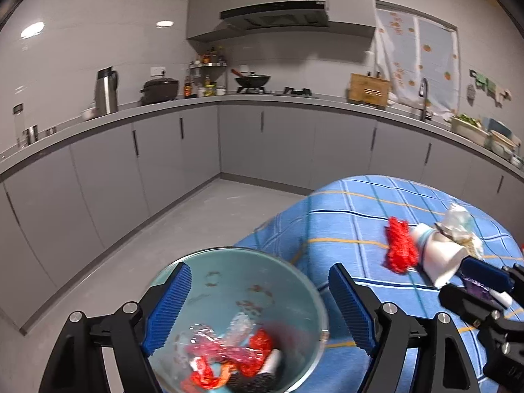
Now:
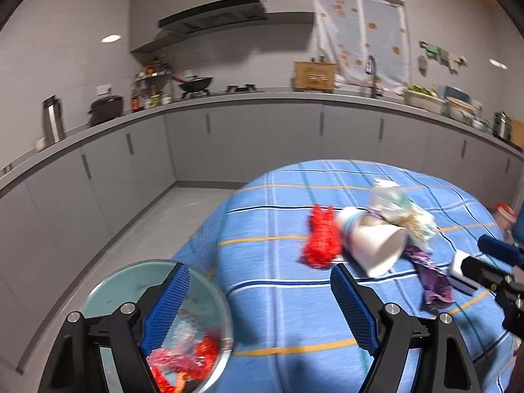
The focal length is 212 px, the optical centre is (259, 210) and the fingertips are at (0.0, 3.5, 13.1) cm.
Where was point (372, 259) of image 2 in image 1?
[441, 270]
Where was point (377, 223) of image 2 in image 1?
[446, 241]
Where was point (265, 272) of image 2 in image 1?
[359, 271]
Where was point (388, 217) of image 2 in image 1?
[455, 236]
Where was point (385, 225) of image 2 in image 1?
[452, 243]
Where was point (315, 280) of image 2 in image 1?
[397, 283]
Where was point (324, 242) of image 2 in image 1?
[406, 251]
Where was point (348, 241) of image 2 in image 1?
[422, 253]
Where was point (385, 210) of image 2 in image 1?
[455, 230]
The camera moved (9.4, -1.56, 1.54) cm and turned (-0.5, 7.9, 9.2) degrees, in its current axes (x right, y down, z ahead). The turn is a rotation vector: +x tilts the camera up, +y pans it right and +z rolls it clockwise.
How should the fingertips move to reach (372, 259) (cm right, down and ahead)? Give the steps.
In image 1: (441, 270)
Lens distortion: too large to triangulate
Depth: about 21.1 cm
Right of the camera: about 12.8 cm
Down from the camera: about 5.5 cm
Offset = (right, down, depth) - fingertips = (12.8, 5.5, 21.1) - (0.0, 3.5, 13.1) = (12.8, 2.0, 8.0) cm
Between the fingers? no
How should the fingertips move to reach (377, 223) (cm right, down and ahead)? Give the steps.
In image 1: (446, 241)
Lens distortion: too large to triangulate
Depth: about 22.8 cm
Right of the camera: about 14.3 cm
Down from the camera: about 1.6 cm
Offset = (right, down, depth) - fingertips = (14.3, 1.6, 22.8) - (0.0, 3.5, 13.1) = (14.3, -1.9, 9.7) cm
Between the fingers? no
